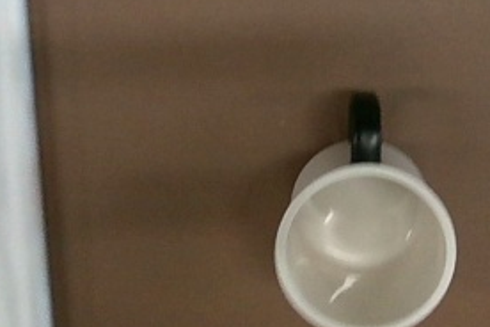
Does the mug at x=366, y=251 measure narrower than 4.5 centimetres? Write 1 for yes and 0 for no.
0

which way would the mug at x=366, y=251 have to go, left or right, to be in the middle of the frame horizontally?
Left

